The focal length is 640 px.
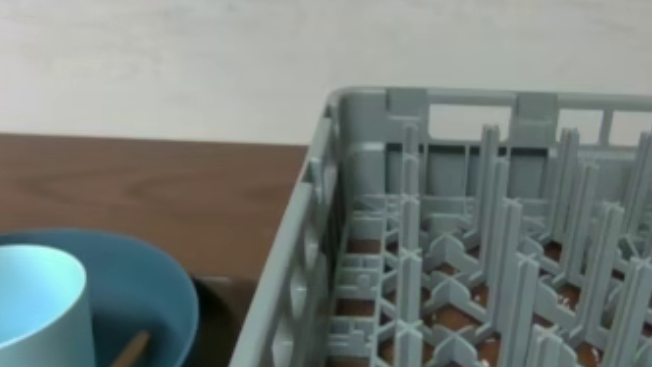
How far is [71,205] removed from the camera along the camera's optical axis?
0.537m

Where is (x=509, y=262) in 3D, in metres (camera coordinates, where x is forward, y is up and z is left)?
(0.335, -0.043, -0.100)

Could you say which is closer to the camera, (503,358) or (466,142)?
(503,358)

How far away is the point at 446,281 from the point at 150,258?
0.171m

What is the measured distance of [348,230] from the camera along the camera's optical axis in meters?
0.447

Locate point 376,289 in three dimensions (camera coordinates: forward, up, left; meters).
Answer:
(0.384, -0.065, -0.031)

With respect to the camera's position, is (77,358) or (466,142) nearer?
(77,358)

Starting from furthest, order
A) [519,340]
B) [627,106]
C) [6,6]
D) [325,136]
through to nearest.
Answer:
[6,6]
[627,106]
[325,136]
[519,340]

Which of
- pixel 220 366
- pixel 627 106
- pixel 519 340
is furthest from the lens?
pixel 627 106

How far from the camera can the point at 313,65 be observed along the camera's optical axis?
1.971 feet

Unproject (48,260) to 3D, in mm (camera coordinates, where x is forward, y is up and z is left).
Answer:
(297, -35, 121)

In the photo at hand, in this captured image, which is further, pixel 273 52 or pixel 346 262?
pixel 273 52

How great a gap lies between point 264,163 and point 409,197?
0.223 meters

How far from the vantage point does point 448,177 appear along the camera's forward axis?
0.478 meters

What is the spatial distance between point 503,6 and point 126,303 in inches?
15.31

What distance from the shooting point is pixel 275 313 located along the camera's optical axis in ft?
0.793

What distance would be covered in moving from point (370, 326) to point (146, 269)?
0.129 meters

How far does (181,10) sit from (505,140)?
0.314m

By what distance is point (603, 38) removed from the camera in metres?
0.546

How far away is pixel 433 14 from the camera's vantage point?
1.850 ft

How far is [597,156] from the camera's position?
0.433 meters

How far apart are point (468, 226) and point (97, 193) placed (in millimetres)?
306

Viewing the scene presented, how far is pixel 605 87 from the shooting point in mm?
563
